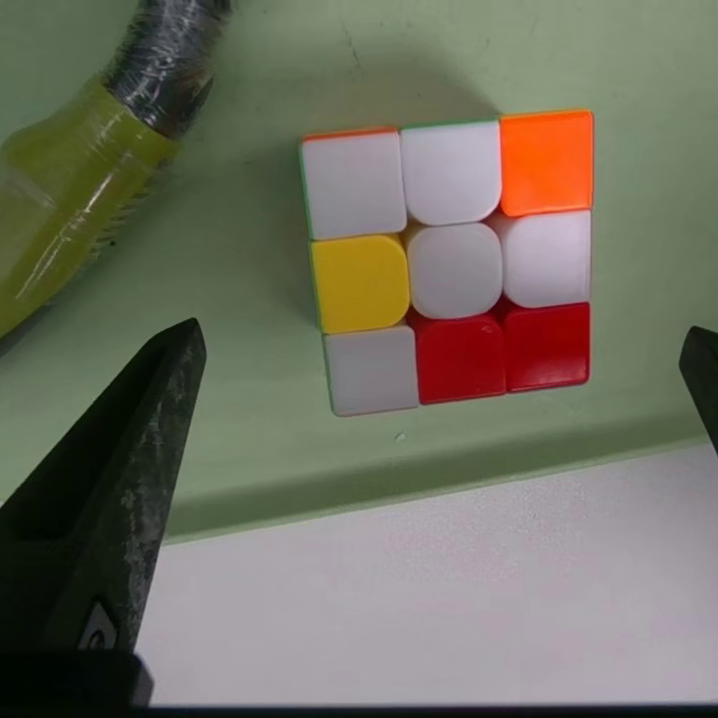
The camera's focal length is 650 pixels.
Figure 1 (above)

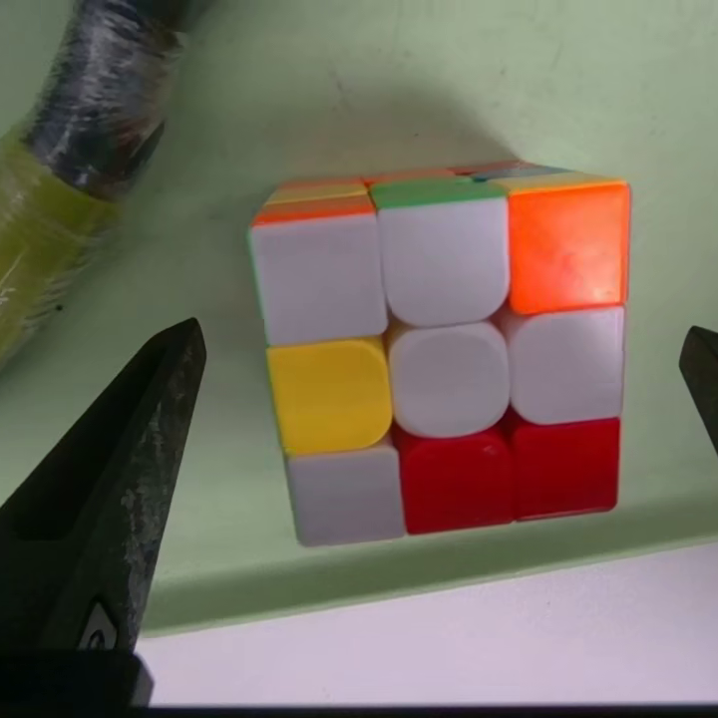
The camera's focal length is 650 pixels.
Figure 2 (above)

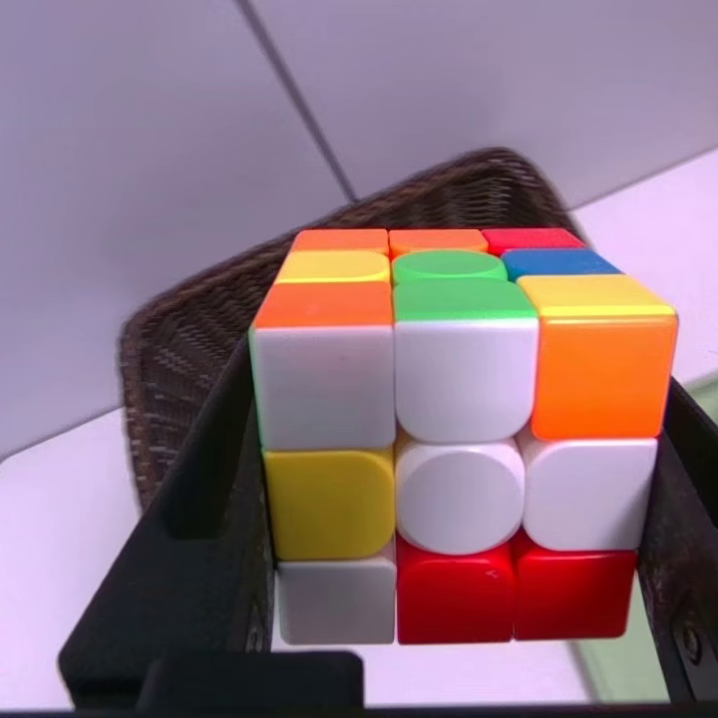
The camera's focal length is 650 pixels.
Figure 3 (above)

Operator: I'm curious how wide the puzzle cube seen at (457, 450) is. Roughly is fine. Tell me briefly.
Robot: Looks like 2cm.
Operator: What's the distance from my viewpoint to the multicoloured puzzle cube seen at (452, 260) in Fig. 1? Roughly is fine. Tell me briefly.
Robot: Close to 12cm.
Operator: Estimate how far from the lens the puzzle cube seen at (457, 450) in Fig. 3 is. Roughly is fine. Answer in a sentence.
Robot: It's roughly 10cm from the lens.
